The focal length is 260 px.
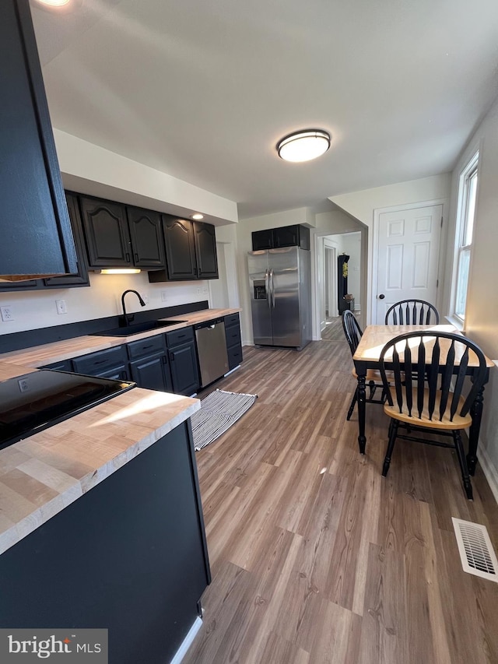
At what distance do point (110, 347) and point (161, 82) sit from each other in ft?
5.87

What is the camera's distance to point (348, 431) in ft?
7.27

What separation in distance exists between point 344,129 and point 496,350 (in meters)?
1.96

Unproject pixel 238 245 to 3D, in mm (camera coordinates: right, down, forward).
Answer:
(-202, -1657, 5027)

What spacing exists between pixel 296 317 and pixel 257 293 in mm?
836

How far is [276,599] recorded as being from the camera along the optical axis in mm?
1113

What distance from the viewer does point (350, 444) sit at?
6.75 feet

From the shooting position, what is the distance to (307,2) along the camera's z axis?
1.11m

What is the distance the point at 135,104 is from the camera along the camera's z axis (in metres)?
1.62

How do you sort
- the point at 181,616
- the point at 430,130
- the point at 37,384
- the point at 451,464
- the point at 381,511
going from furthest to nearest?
1. the point at 430,130
2. the point at 451,464
3. the point at 381,511
4. the point at 37,384
5. the point at 181,616

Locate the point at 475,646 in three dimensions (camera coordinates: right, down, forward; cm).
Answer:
(80, 112, 93)

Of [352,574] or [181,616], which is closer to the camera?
[181,616]

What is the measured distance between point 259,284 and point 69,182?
3.12m

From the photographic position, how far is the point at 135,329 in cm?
297

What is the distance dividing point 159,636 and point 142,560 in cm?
32

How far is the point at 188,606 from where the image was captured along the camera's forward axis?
992mm

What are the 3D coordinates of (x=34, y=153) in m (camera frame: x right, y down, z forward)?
(-0.59, -0.49, 0.73)

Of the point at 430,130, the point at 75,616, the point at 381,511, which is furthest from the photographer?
the point at 430,130

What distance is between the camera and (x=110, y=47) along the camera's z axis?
123cm

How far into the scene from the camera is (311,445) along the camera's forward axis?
2.08 meters

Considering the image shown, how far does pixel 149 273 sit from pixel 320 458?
2682 millimetres

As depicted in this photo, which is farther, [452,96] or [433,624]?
[452,96]

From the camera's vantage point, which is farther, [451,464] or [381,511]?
[451,464]
